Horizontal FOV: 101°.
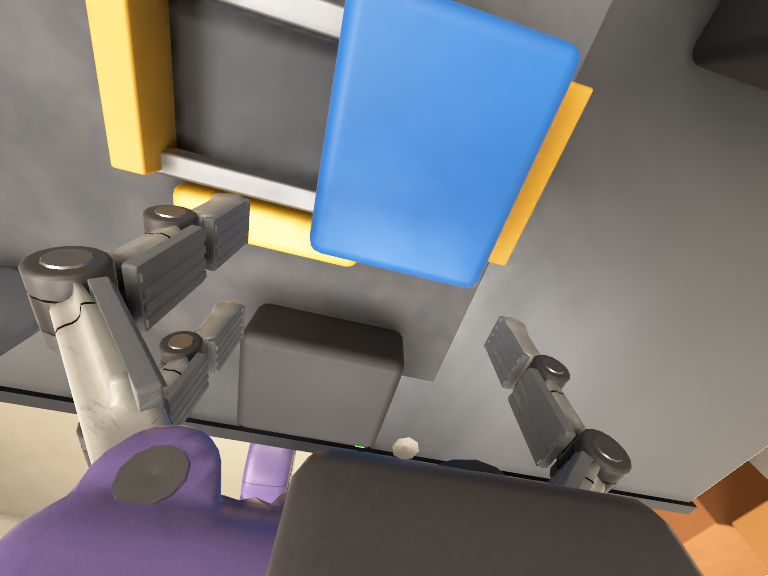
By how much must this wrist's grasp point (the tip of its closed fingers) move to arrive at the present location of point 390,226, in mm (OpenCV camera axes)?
(8, -41, 9)

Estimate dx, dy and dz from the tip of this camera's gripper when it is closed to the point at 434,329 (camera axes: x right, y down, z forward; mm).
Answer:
(54, 31, 155)

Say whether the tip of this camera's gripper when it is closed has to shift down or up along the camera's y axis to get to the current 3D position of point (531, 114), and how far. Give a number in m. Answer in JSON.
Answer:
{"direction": "up", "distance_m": 0.084}

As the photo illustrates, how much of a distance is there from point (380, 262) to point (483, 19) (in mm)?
111

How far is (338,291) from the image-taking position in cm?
28.8

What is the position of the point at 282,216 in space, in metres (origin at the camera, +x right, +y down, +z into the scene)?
(-0.073, -0.052, 0.228)

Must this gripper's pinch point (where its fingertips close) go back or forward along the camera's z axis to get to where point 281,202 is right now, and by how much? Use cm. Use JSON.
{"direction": "forward", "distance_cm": 6.4}

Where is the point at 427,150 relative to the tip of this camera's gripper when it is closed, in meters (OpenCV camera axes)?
(0.025, -0.072, -0.009)

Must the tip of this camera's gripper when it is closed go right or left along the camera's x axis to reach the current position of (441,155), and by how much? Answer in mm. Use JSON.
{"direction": "right", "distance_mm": 31}

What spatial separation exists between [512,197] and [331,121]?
0.304ft

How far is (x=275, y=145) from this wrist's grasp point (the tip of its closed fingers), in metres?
0.144

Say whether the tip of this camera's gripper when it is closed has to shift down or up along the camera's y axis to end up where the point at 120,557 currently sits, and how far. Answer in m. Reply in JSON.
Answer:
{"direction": "down", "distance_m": 0.017}

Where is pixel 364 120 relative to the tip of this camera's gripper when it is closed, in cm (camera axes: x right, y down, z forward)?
(-0.4, -8.3, -1.5)

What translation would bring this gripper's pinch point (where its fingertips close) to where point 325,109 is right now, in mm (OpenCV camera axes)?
(-34, -126, 54)

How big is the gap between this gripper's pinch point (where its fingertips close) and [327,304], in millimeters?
150

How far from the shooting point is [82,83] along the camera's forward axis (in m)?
0.211

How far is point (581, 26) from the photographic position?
0.194 meters

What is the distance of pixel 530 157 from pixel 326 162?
95mm

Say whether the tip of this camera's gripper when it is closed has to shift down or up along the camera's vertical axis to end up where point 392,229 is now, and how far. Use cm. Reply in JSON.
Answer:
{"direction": "up", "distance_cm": 3.9}

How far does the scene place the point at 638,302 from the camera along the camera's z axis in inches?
11.59
